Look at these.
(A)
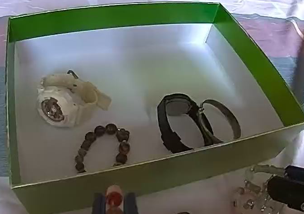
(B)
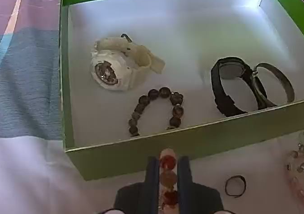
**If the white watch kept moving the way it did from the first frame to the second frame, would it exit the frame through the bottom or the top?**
The top.

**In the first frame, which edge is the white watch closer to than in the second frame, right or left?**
Left.

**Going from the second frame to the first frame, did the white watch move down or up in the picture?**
Down.

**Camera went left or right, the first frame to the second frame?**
Left.

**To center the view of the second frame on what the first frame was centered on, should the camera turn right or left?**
Right.

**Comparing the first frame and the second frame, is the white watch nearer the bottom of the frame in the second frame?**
No.

